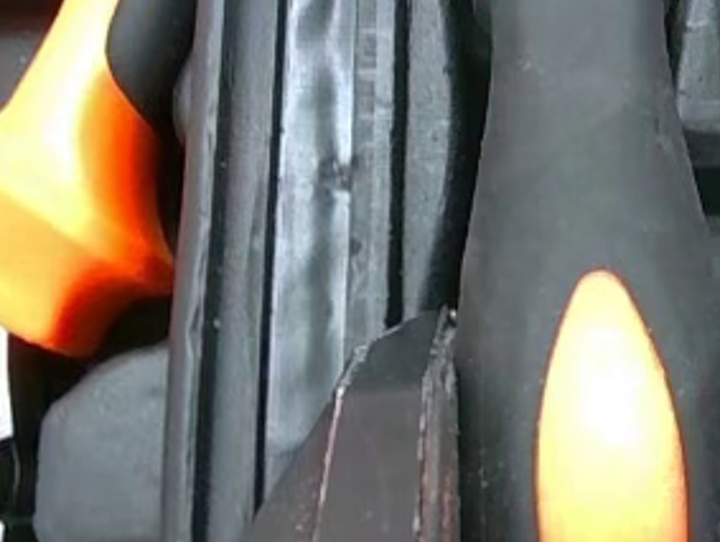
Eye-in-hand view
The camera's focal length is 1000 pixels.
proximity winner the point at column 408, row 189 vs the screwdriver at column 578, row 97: the screwdriver at column 578, row 97
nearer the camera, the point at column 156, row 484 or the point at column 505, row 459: the point at column 505, row 459
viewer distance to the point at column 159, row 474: 4 inches
